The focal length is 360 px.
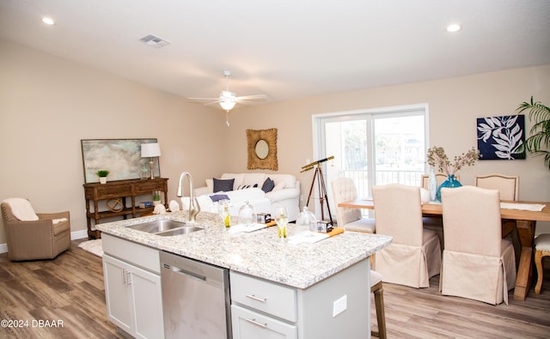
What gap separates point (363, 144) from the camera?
20.8 ft

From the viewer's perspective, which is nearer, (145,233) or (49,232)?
(145,233)

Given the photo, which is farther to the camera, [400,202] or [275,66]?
[275,66]

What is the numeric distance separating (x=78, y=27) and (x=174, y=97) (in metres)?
2.88

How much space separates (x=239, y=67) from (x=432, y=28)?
280 centimetres

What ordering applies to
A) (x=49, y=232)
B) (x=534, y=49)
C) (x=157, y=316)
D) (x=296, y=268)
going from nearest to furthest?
(x=296, y=268)
(x=157, y=316)
(x=534, y=49)
(x=49, y=232)

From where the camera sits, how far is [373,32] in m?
4.03

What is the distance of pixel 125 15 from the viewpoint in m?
4.23

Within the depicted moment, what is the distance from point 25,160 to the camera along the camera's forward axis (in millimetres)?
5715

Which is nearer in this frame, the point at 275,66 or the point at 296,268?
the point at 296,268

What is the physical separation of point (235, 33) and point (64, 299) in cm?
345

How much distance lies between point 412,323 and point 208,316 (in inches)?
68.6

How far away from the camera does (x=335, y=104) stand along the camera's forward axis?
6.47 meters

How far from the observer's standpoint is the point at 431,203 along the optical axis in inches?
151

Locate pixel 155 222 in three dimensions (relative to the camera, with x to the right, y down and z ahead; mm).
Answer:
(-995, 442, 3010)

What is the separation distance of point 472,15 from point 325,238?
2.85 meters

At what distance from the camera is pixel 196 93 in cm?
727

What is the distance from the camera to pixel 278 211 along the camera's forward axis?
2.13 meters

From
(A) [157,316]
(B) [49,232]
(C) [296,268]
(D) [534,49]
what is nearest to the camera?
(C) [296,268]

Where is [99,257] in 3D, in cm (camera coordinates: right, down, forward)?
(-247, 123, 510)

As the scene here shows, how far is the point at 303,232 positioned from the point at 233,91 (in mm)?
5064

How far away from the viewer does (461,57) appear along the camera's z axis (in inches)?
177

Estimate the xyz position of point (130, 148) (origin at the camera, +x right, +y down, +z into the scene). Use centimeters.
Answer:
(-273, -41, 684)
